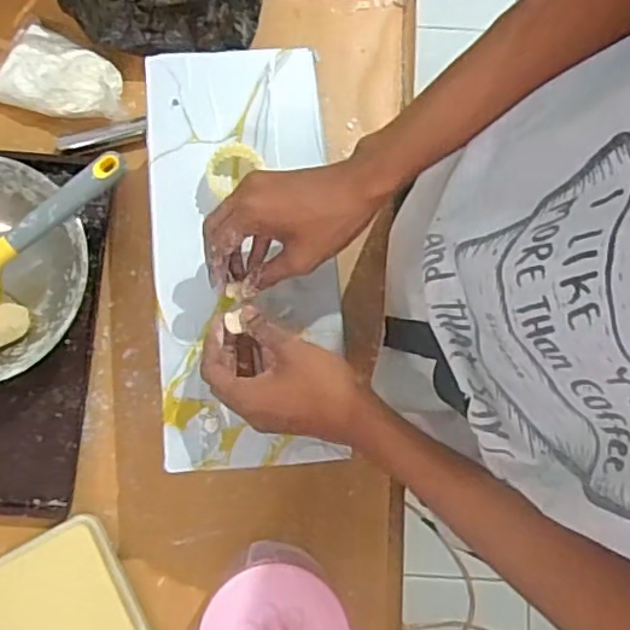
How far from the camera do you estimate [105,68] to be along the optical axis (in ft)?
2.351

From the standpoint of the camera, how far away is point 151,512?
71.1cm

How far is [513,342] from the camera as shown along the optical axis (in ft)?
1.228

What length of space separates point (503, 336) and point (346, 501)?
40.0cm

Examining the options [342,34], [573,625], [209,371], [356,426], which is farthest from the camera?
[342,34]

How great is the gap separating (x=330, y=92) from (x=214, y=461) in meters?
0.440

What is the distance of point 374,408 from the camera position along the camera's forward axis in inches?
19.07

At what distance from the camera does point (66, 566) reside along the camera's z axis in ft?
2.194

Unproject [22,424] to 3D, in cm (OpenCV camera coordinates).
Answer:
(-30.3, 11.2, 71.0)

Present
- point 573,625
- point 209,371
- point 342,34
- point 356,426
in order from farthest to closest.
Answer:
point 342,34 → point 209,371 → point 356,426 → point 573,625

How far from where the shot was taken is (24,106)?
2.383 feet

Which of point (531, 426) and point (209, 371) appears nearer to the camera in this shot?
point (531, 426)

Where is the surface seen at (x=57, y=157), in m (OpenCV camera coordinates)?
(-0.282, -0.172, 0.729)

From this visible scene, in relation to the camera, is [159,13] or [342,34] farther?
[342,34]

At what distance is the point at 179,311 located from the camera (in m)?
0.593

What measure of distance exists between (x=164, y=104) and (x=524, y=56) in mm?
328

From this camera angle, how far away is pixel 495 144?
0.445 m

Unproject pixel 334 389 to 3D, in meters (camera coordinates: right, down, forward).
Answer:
(0.013, 0.051, 0.491)

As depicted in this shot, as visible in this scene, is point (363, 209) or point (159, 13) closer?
point (363, 209)

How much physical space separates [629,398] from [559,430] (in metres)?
0.075

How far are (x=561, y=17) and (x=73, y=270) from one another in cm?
51.1

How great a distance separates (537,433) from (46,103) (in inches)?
23.54

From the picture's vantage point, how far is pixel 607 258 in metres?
0.300
